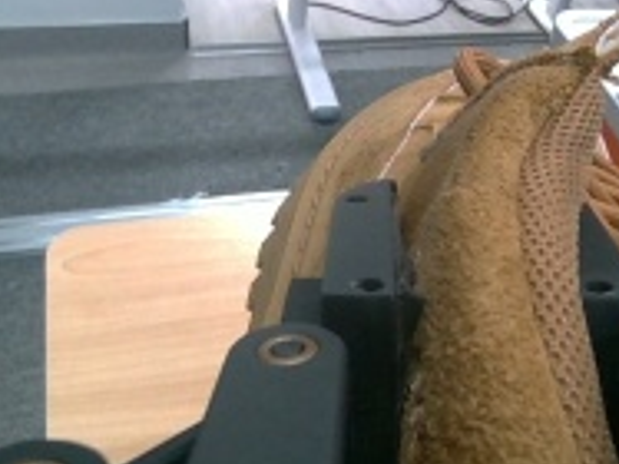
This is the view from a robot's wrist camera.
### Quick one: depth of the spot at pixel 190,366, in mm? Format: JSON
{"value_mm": 420}

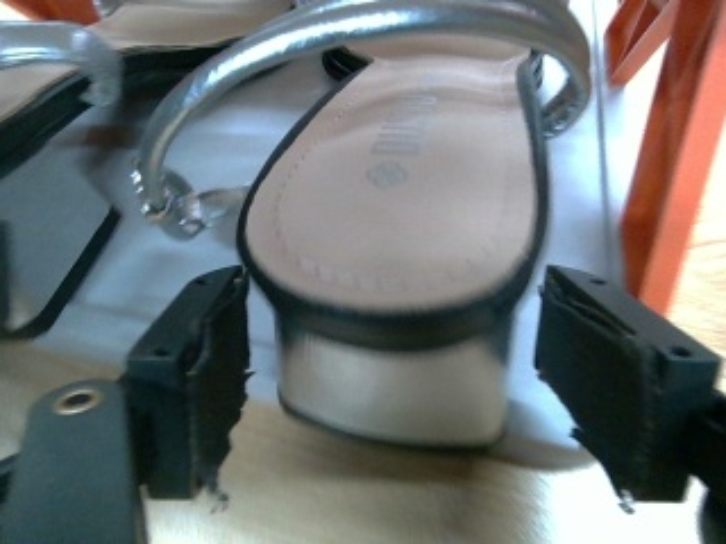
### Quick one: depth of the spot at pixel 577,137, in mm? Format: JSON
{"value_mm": 170}

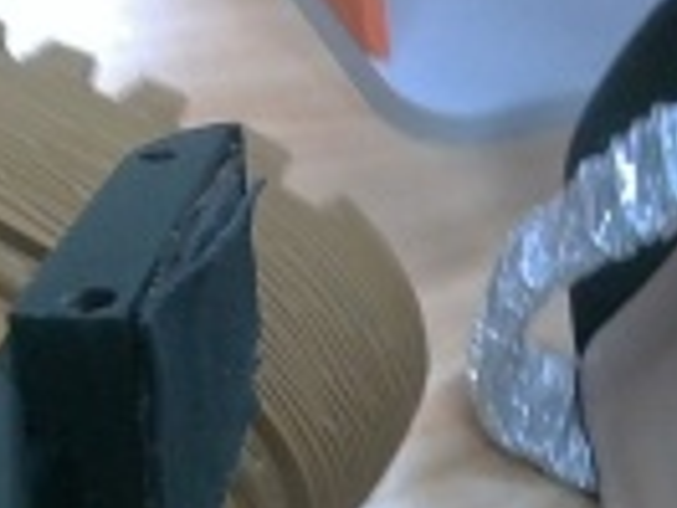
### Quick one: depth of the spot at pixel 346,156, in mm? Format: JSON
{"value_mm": 311}

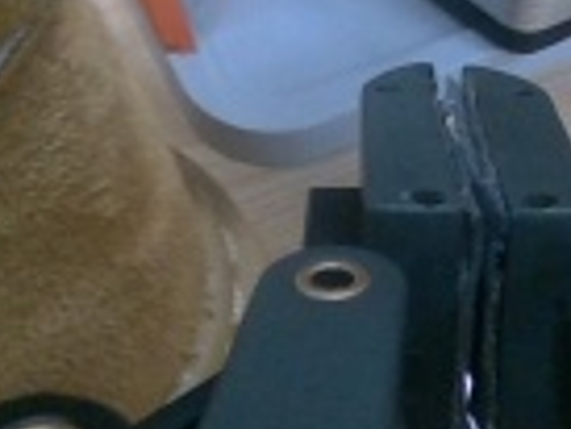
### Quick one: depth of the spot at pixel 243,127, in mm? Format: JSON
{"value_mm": 185}

